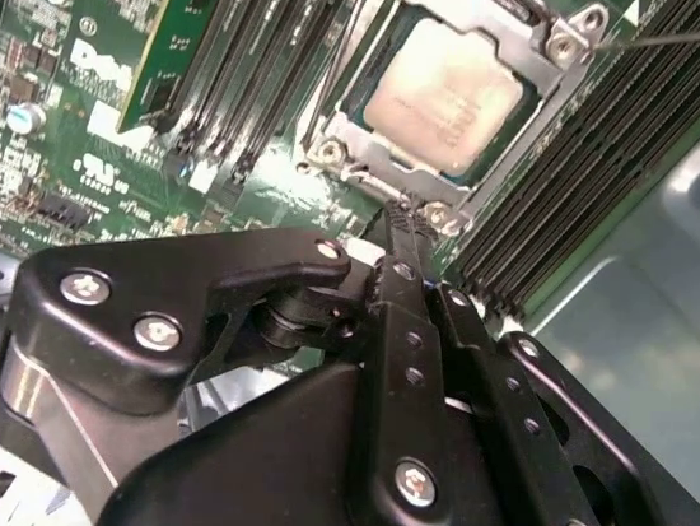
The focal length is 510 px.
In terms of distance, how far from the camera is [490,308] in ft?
0.667

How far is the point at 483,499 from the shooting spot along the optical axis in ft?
0.236

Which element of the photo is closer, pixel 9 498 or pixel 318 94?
pixel 318 94

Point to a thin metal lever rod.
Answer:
[695,37]

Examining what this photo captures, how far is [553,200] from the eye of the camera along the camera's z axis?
19.1 centimetres

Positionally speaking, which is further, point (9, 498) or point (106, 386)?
point (9, 498)

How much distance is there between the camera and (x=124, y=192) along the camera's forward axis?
194 mm

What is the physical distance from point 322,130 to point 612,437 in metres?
0.128

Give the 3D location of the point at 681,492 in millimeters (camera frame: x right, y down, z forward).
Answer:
(61, 42, 90)

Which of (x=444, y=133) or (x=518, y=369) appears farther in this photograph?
(x=444, y=133)

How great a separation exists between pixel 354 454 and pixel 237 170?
0.453ft

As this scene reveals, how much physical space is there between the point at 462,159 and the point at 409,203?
0.99 inches

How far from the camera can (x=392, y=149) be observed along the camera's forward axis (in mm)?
177

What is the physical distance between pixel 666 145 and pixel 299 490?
0.605ft

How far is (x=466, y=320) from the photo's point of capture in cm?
11.7

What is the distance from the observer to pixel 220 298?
3.45 inches

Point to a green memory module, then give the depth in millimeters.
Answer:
(168, 40), 143 millimeters

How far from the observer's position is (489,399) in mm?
87

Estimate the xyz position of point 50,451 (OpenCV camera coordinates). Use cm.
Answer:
(-4.1, 2.6, 7.0)
